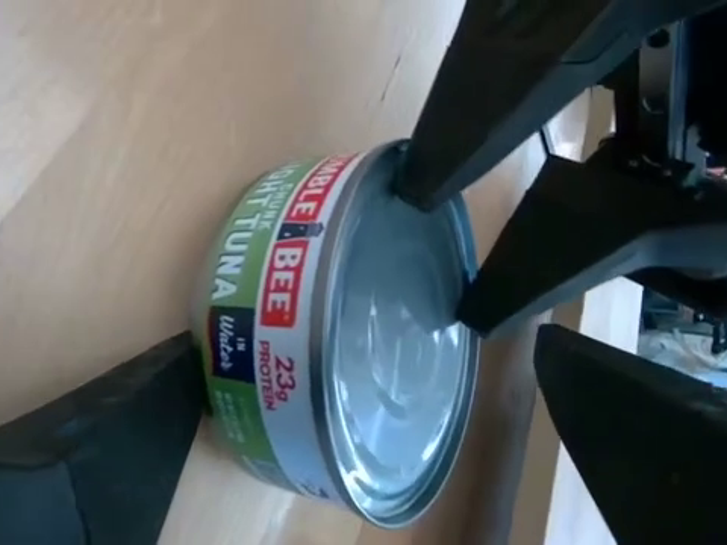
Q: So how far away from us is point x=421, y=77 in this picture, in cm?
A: 16.4cm
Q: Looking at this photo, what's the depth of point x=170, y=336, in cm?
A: 8.7cm
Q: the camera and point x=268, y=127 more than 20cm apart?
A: No
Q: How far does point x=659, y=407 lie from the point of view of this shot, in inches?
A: 2.9in
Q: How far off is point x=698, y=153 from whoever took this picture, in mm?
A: 152mm
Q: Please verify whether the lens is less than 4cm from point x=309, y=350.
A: No
